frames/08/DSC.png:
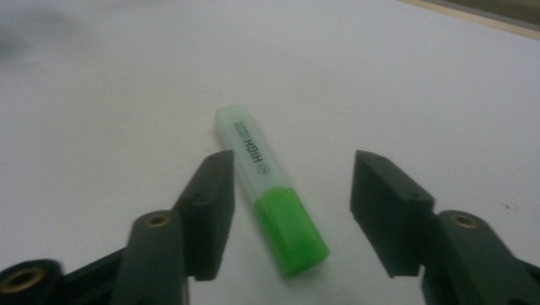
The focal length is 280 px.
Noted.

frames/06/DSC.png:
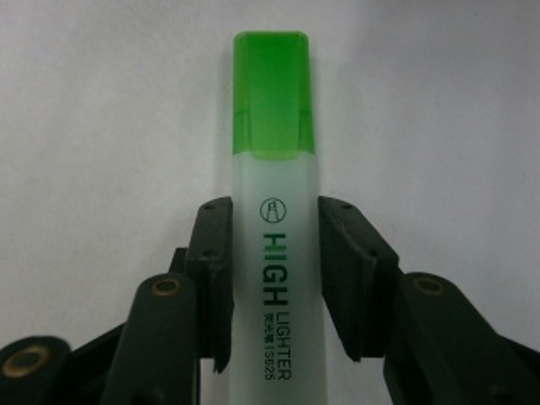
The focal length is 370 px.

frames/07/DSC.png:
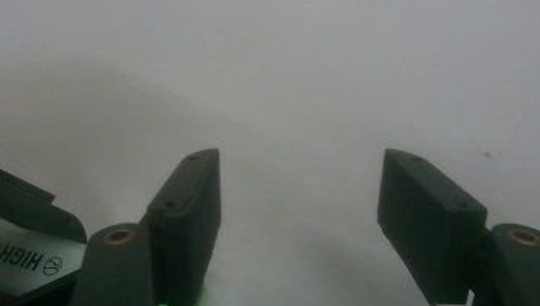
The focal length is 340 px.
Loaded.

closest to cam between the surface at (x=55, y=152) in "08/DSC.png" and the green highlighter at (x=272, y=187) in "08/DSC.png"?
green highlighter at (x=272, y=187) in "08/DSC.png"
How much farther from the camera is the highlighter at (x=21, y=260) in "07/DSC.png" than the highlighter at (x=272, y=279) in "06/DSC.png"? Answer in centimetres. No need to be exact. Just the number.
5
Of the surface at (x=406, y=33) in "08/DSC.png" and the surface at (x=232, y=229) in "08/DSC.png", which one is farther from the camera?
surface at (x=406, y=33) in "08/DSC.png"
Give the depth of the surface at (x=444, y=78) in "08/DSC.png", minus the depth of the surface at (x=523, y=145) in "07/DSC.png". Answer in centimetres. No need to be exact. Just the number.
10
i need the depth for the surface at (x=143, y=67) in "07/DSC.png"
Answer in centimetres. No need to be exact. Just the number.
22
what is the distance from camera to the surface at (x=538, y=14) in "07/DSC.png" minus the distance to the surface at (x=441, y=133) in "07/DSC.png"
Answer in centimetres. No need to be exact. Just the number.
4
